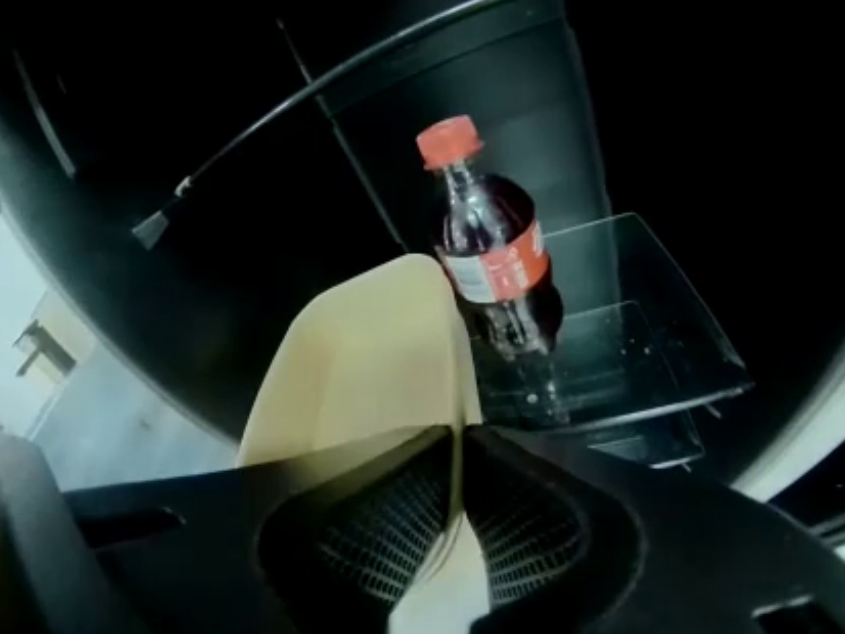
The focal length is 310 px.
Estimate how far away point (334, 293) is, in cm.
19.6
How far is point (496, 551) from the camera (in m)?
0.085
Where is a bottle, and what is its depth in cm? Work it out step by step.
Pixel: (490, 248)
Endpoints: (438, 253), (537, 224)
Apparent span = sqrt((537 - 438)^2 + (253 - 224)^2) = 103 px
Physical span: about 5.6 cm
Distance = focal length * physical span / apparent span = 310 * 5.6 / 103 = 16.9 cm
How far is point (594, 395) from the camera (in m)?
0.191
